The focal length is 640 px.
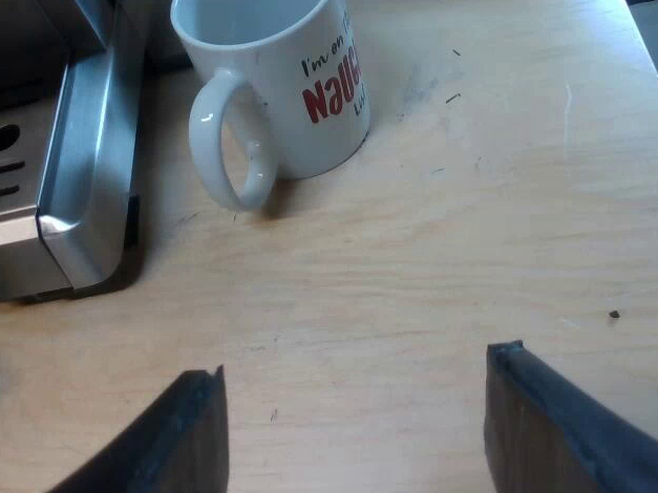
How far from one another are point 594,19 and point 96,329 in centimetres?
33.3

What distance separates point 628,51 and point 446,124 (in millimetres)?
109

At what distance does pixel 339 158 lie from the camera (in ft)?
1.18

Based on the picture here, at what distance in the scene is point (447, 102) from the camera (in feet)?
1.22

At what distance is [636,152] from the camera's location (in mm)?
324

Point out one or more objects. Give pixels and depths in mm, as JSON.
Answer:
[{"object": "upright white mug", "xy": [297, 91], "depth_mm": 311}]

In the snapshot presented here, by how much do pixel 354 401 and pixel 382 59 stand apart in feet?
0.72

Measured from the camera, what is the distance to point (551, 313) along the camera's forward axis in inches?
11.32

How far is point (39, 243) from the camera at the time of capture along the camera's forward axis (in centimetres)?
31.3

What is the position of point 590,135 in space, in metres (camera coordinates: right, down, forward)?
(0.136, -0.058, 0.336)

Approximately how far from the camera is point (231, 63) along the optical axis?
29.5 centimetres

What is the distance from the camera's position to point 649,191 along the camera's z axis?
0.31m

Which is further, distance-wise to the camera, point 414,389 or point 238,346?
point 238,346

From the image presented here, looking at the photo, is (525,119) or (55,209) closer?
(55,209)

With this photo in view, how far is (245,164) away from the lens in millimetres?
381

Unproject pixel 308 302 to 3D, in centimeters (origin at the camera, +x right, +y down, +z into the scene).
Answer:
(-1.1, 2.8, 32.0)

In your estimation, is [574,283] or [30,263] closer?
[574,283]

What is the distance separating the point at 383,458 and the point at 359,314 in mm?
70
